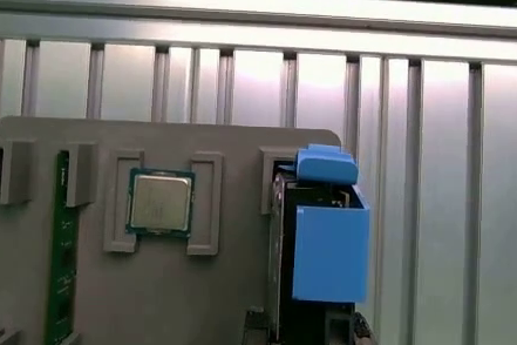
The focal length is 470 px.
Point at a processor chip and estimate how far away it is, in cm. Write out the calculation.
Location: (162, 194)
Endpoints: (158, 234), (162, 171)
Size in pixels = sqrt((162 - 158)**2 + (234 - 171)**2) = 63 px
Actual size ~ 3.6 cm
Depth = focal length * actual size / size in pixels = 470 * 3.6 / 63 = 26.9 cm
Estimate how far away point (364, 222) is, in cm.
12.7
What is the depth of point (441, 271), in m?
0.289
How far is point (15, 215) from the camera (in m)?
0.270
